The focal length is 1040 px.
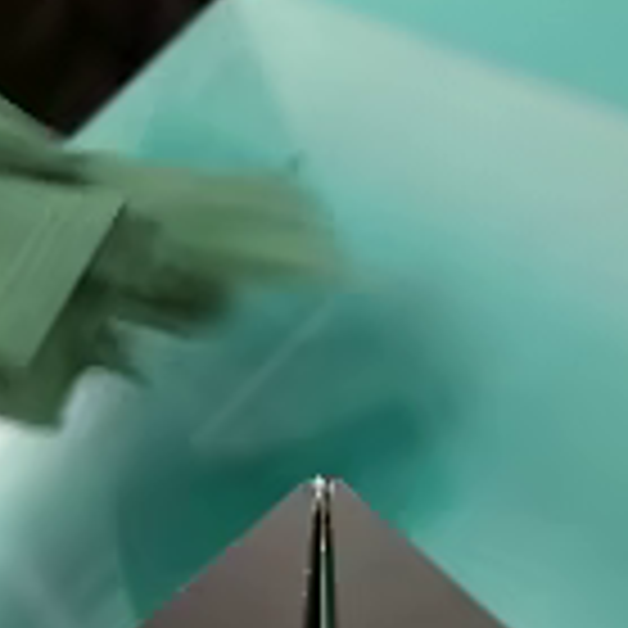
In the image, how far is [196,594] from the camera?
122 millimetres

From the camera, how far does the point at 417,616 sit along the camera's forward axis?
11.5cm

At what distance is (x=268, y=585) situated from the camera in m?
0.12

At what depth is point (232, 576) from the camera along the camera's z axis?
0.13 meters

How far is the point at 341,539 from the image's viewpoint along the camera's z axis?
0.14 m

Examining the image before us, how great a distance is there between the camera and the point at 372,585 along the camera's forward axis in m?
0.12
